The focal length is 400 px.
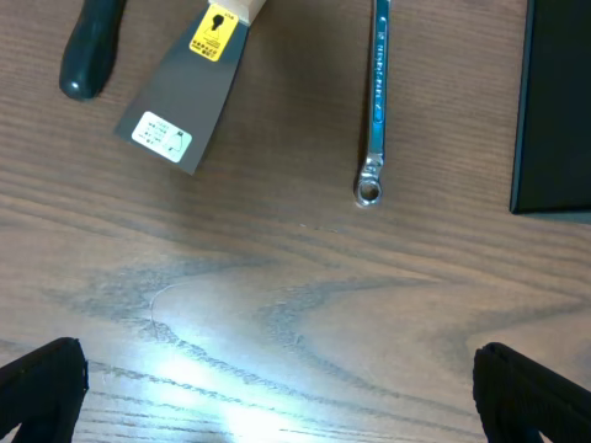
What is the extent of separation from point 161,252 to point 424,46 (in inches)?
8.10

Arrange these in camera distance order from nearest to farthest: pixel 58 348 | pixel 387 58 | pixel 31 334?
1. pixel 58 348
2. pixel 31 334
3. pixel 387 58

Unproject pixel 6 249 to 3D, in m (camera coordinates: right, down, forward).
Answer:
(-0.161, 0.016, 0.216)

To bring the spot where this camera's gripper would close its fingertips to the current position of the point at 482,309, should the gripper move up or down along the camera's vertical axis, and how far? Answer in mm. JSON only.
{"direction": "down", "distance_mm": 22}

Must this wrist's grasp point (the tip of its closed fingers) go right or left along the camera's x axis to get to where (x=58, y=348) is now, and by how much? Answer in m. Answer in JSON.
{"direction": "left", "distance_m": 0.047}

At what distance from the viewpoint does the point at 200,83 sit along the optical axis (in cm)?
22.7

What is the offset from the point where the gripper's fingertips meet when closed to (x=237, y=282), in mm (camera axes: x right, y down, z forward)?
(-30, 2, 139)

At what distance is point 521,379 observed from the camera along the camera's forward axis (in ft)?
0.257

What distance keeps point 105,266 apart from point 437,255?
0.652 feet

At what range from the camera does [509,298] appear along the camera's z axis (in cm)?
25.8

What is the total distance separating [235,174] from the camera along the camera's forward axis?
23.5 centimetres

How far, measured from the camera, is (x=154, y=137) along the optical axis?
0.729ft

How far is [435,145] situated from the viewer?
0.832ft

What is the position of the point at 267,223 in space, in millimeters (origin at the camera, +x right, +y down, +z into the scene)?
(-17, 1, 237)

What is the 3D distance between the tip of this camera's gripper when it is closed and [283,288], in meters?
0.143

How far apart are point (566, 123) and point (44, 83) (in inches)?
11.54

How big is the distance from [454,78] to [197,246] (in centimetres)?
19.2

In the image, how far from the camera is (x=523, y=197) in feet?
0.826

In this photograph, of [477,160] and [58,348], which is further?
[477,160]

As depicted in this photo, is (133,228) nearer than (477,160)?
Yes

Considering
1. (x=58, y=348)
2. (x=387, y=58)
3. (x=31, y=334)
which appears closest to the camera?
(x=58, y=348)

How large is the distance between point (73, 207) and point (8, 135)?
0.054 meters

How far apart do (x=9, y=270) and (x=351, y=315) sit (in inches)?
7.79

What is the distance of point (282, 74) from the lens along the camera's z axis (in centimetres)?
24.1

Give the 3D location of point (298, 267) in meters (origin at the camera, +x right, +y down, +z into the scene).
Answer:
(0.002, 0.028, 0.239)

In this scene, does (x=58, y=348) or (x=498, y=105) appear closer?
(x=58, y=348)

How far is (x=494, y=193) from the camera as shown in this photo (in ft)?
0.848
